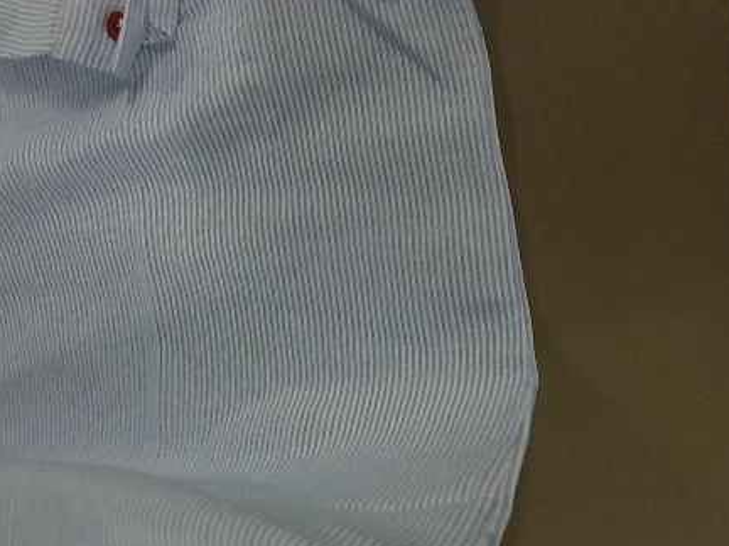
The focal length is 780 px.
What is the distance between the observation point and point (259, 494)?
0.282 meters

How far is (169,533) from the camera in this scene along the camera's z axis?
273 millimetres

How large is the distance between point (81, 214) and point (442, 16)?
16.7 cm

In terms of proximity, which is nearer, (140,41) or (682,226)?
(682,226)

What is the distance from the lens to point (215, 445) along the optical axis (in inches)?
12.63

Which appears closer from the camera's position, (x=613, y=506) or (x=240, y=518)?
(x=240, y=518)

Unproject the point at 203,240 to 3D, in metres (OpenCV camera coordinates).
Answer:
(-0.065, -0.013, 0.312)

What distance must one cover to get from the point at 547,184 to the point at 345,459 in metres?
0.127

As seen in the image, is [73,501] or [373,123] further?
[73,501]

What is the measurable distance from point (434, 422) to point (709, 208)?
123mm

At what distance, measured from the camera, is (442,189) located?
28.7 cm

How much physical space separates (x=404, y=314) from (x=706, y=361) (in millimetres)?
107

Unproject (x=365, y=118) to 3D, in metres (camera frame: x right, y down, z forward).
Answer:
(0.000, -0.057, 0.289)

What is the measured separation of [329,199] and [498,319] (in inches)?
3.07

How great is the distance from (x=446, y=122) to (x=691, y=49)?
0.084 m

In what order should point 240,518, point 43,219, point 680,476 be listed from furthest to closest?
point 43,219 → point 680,476 → point 240,518

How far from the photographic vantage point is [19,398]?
34.7 cm

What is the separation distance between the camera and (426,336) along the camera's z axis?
0.973 feet

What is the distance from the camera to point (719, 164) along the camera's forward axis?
10.43 inches

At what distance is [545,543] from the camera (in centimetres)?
29.6

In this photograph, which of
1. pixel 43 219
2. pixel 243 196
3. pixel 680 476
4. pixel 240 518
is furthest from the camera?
pixel 43 219

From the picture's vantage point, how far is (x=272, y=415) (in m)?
0.313

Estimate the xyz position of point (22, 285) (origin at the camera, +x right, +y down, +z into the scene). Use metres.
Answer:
(-0.150, 0.006, 0.338)
